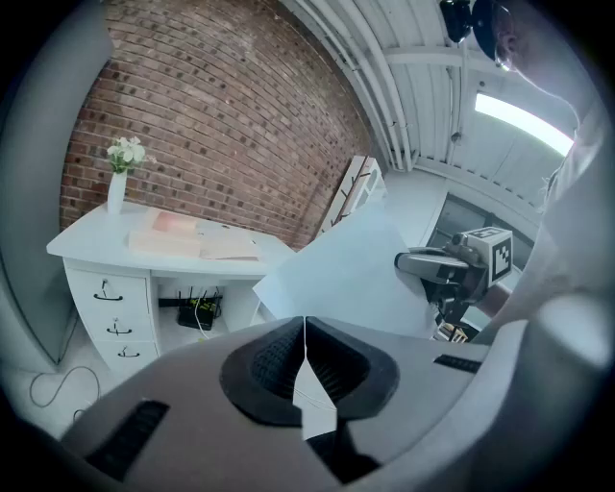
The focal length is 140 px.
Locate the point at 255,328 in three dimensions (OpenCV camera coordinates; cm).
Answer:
(-3.4, 5.5, 8.6)

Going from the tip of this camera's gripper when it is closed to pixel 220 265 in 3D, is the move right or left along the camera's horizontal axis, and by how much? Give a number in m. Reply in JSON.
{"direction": "left", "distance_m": 0.320}

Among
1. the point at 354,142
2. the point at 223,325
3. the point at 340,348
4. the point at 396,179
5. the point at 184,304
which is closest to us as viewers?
the point at 340,348

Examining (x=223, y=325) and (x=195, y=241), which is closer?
(x=195, y=241)

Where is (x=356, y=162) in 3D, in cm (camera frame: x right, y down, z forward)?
(60.5, -97.4, 151.8)

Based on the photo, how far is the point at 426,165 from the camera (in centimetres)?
204.6

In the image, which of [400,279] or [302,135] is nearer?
[400,279]

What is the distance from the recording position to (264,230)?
1.27 metres

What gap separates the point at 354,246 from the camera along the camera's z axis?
20.4 cm

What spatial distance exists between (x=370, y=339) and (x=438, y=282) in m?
0.18

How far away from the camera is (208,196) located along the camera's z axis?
82.6cm

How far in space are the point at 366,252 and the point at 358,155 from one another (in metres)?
2.04

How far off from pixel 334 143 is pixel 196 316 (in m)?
2.03

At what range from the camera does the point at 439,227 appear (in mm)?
2166

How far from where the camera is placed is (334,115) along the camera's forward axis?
1165mm

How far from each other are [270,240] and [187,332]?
0.95m

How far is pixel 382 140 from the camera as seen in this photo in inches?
73.43

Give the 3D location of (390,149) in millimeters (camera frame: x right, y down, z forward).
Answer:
(1399, -1584, 1925)

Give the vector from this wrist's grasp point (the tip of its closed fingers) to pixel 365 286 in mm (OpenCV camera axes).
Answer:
(80, 8, 90)

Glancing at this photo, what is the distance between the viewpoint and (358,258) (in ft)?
0.67

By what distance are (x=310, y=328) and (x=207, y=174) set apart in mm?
1044

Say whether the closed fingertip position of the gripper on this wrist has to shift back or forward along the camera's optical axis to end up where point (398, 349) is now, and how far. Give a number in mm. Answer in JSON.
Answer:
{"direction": "back", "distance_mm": 55}

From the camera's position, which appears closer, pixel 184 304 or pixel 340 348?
pixel 340 348

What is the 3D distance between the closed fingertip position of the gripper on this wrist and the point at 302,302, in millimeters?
96

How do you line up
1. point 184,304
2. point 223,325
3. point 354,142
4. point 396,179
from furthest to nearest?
1. point 396,179
2. point 354,142
3. point 223,325
4. point 184,304

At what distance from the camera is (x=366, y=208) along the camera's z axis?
0.20 metres

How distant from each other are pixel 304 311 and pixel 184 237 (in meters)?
0.62
